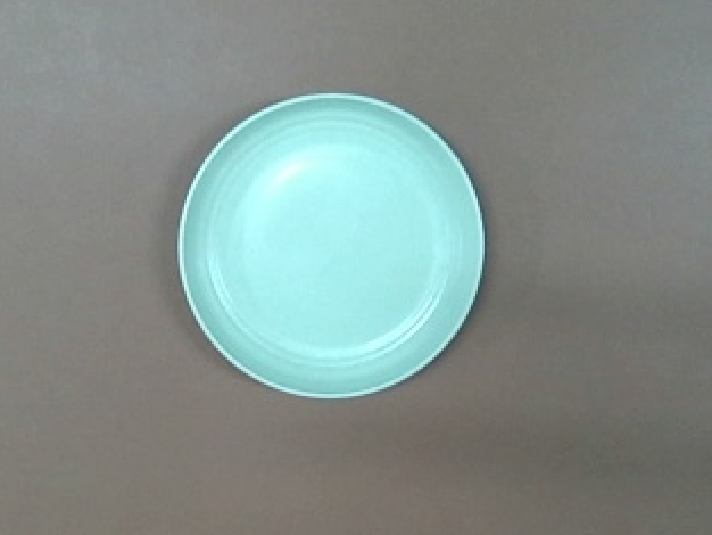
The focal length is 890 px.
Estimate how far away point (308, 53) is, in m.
0.574
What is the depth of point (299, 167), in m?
0.588
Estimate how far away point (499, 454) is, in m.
0.632
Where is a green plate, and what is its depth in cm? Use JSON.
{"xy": [330, 244], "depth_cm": 59.9}
